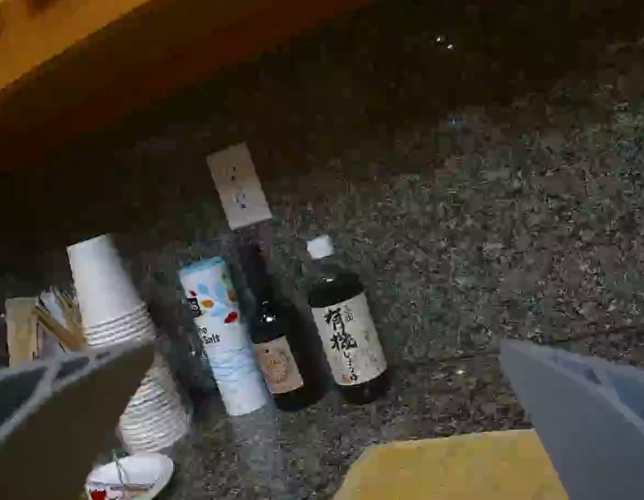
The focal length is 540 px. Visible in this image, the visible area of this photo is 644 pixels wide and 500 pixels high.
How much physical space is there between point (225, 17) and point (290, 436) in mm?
466

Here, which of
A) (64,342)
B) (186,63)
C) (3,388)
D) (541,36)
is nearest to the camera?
(3,388)

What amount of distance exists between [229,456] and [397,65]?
1.643ft

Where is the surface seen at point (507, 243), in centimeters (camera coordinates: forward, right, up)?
(62.4, 22.1, 0.5)

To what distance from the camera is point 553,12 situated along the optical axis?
1.776ft

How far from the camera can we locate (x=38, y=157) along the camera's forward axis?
2.801 ft

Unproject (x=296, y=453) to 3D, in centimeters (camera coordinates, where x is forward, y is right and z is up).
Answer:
(58.4, -2.7, -22.2)

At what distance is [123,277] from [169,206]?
0.453ft

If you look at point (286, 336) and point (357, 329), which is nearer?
point (357, 329)

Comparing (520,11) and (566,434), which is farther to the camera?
(520,11)

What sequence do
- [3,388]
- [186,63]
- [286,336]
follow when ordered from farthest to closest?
1. [286,336]
2. [186,63]
3. [3,388]

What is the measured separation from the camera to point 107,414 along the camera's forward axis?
9.5 cm

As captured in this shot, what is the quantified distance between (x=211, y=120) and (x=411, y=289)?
0.354 metres

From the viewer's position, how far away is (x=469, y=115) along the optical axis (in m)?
0.602

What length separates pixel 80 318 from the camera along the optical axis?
0.723 meters

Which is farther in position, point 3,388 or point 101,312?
point 101,312

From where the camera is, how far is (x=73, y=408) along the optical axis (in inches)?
3.37

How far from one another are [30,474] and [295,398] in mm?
632

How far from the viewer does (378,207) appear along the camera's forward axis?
66.9 cm

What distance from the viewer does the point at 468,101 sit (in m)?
0.597

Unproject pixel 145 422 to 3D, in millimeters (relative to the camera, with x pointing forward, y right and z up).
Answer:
(693, -229, -228)

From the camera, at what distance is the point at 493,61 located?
1.892 ft

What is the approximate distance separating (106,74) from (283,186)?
0.263 meters
